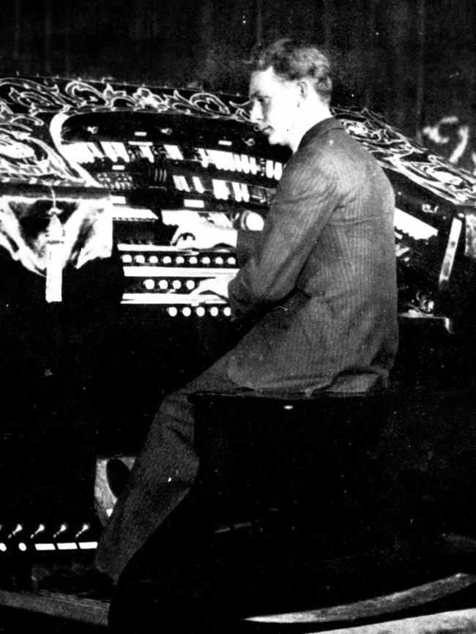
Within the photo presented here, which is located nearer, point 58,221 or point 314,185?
point 314,185

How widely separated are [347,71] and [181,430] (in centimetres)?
224

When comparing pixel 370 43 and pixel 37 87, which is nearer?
pixel 37 87

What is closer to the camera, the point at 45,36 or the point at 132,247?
the point at 132,247

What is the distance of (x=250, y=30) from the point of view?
11.6 ft

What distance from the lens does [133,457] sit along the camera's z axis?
298 cm

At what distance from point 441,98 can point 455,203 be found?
2.99 ft

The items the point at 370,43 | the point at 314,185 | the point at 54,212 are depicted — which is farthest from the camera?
the point at 370,43

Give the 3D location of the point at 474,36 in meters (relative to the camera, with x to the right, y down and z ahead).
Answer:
(1.06, -1.26, 3.72)

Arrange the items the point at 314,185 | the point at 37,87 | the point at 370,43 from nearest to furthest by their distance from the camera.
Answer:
1. the point at 314,185
2. the point at 37,87
3. the point at 370,43

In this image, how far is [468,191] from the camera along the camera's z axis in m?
3.07

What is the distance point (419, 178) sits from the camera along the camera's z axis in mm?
3092

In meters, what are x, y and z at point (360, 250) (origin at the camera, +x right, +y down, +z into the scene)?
(0.29, -0.16, 1.96)

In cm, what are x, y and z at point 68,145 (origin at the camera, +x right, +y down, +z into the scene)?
(-57, -58, 280)

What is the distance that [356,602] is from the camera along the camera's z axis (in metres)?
2.21

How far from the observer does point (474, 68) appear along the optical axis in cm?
370

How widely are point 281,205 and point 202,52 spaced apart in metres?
1.81

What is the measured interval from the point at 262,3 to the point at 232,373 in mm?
2059

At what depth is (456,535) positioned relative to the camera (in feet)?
8.80

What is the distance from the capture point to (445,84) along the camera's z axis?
3.69 metres

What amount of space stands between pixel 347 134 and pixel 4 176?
103 centimetres

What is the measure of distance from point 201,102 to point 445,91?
46.6 inches

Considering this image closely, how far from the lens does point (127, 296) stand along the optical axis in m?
2.62
